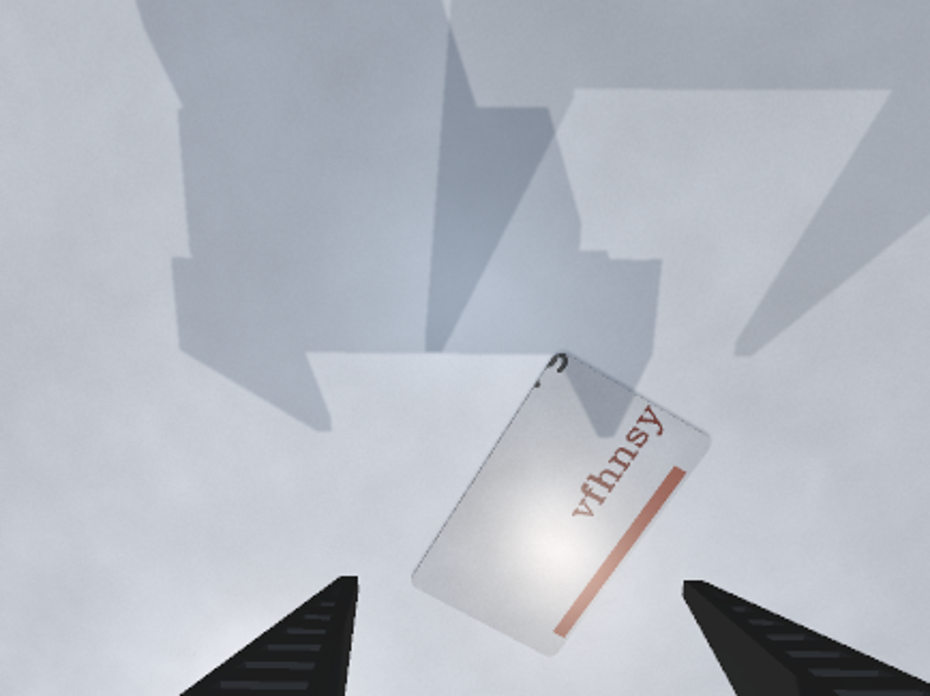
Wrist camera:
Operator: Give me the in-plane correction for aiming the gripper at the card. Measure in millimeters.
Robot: right: 19 millimeters, up: 1 millimeter
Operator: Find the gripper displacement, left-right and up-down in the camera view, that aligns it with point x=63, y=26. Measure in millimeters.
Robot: left: 116 millimeters, up: 131 millimeters
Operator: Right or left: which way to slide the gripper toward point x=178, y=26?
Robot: left
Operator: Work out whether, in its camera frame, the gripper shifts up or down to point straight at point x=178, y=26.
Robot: up
